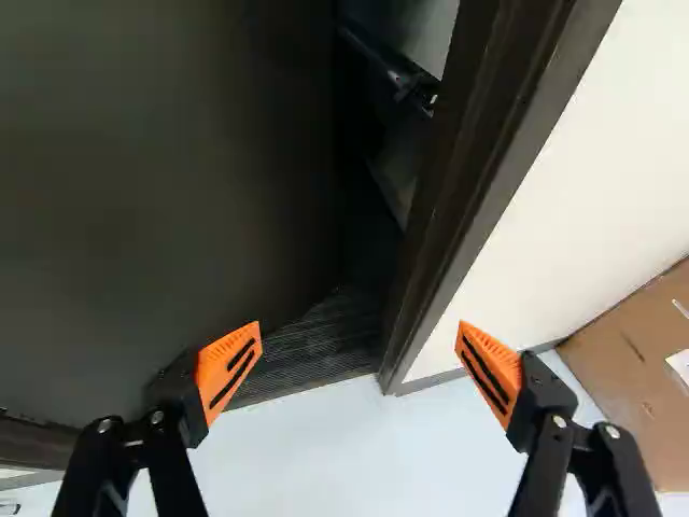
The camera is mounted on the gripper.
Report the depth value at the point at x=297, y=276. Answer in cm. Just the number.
86.4
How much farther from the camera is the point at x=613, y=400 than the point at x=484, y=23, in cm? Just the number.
62.5
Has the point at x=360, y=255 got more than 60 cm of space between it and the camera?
yes
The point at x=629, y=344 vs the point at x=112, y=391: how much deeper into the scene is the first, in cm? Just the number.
11.3
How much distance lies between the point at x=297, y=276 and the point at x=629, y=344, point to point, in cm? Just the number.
104.6
